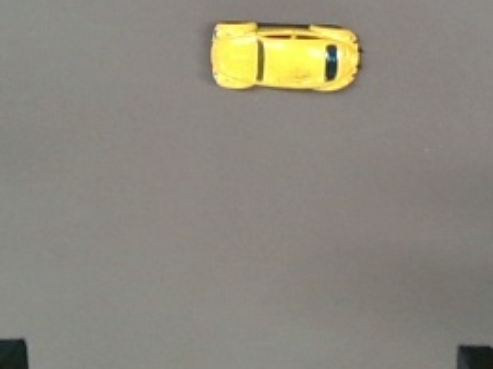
Query: Jaw opening for the yellow beetle car, in millimeters? Format: JSON
Result: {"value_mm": 44}
Query: how long the yellow beetle car in real life
(in millimeters) Format: JSON
Result: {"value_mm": 104}
